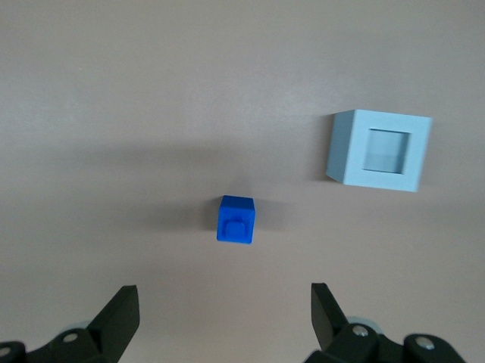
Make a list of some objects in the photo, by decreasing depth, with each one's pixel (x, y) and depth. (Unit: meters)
- blue cube: [236, 215], 0.372 m
- light blue box: [370, 149], 0.358 m

